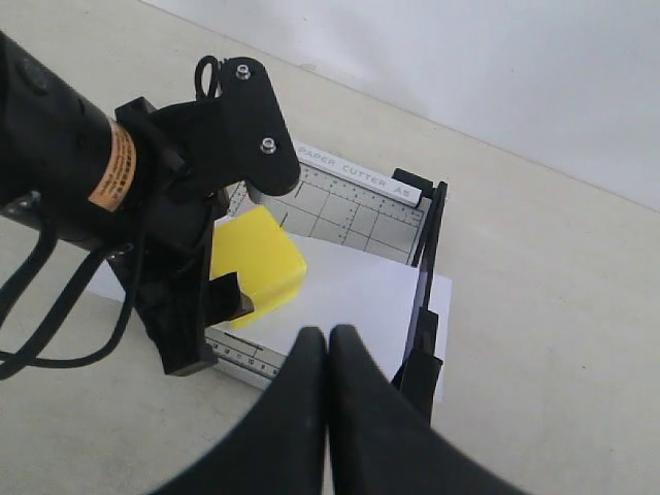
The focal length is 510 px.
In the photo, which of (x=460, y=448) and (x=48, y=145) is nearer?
(x=48, y=145)

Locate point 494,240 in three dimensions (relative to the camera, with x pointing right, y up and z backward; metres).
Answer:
(0.177, -0.023, -0.533)

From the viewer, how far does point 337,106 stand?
59.7 centimetres

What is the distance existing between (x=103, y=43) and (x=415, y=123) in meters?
0.371

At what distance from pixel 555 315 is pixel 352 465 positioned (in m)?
0.489

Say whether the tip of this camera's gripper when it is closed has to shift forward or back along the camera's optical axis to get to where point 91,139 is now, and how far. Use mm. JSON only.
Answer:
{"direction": "forward", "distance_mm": 86}

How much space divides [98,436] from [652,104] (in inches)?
22.06

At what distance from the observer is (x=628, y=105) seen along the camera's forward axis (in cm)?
49.7

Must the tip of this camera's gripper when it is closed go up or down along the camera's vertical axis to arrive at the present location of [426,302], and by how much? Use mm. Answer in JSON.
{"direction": "down", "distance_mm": 26}

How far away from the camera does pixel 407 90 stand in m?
0.586

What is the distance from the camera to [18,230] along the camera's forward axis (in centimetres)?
45.9

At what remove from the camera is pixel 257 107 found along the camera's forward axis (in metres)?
0.247

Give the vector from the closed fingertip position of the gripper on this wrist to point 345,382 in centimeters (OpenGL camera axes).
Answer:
(0.4, 0.5, 3.0)

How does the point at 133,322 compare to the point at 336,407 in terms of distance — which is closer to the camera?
the point at 336,407

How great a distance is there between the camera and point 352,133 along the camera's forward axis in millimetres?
580

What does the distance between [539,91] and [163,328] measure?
43.7 cm

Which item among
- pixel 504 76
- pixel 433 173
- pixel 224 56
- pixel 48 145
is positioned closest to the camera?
pixel 48 145

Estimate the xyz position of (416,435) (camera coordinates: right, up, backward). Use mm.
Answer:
(13, -31, -74)

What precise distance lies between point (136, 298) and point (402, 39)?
1.297ft

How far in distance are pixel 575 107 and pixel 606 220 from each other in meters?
0.138

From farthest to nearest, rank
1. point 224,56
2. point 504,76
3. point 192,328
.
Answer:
point 224,56
point 504,76
point 192,328

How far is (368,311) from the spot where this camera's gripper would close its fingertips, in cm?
31.7

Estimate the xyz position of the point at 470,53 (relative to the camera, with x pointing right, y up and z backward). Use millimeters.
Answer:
(147, 168, -518)

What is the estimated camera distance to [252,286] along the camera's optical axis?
364mm

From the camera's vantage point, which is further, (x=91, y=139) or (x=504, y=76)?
(x=504, y=76)

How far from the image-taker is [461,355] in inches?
18.27

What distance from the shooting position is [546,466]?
0.426 meters
